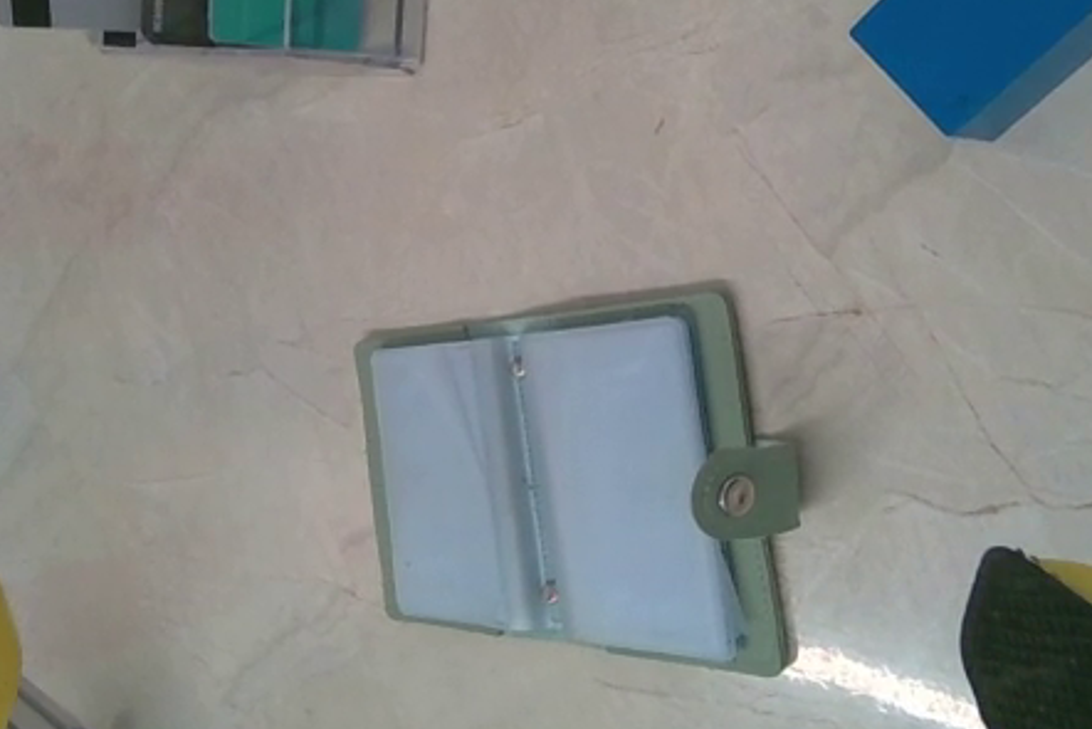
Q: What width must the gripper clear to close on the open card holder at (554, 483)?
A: Something like 10.4 cm.
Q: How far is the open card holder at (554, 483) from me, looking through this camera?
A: Estimated at 29.6 cm.
